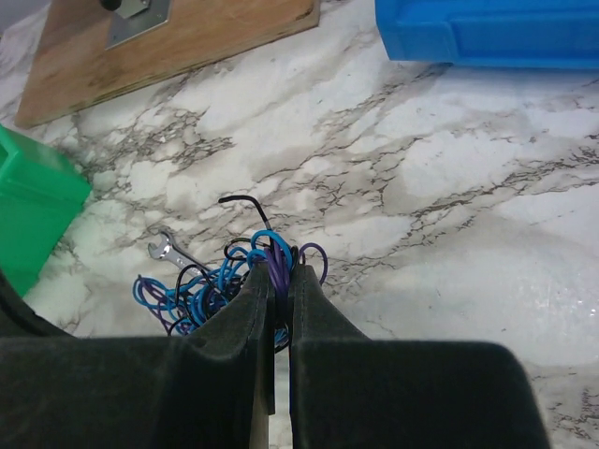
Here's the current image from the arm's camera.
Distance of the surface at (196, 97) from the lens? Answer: Looks like 0.348m.
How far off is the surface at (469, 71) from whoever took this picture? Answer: Its depth is about 0.233m.
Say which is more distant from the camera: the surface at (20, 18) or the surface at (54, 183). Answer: That's the surface at (20, 18).
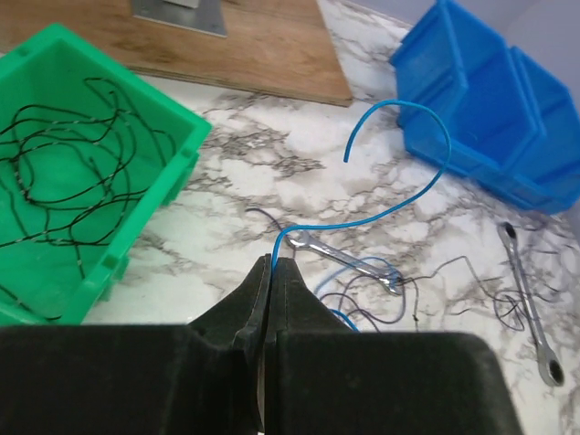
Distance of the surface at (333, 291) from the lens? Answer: Looks like 0.351m.
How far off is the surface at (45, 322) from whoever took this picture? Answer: Its depth is about 0.201m.
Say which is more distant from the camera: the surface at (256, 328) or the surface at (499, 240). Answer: That's the surface at (499, 240).
